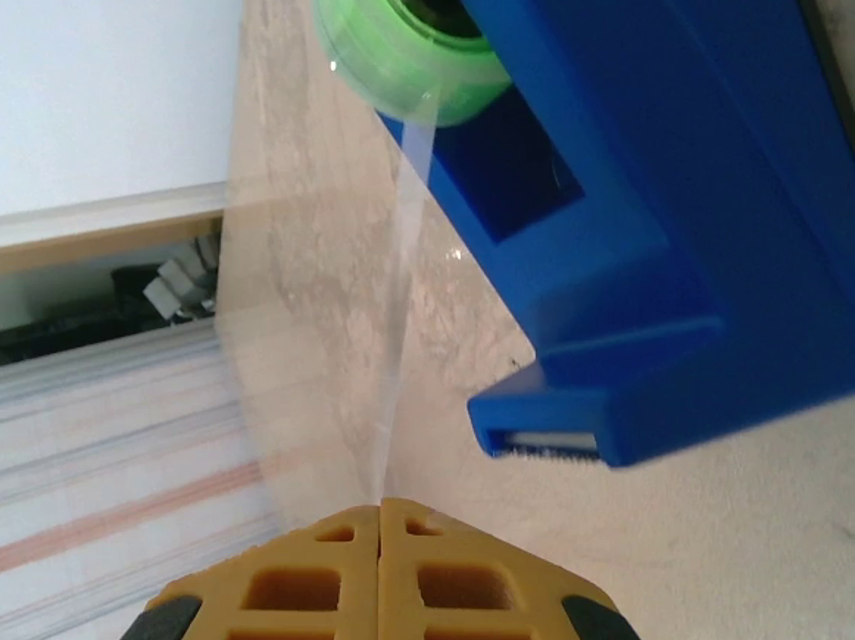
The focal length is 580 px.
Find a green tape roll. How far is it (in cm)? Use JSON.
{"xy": [402, 62], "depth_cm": 9.9}
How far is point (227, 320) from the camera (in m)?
0.823
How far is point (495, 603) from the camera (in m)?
0.071
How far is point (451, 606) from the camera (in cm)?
7.4
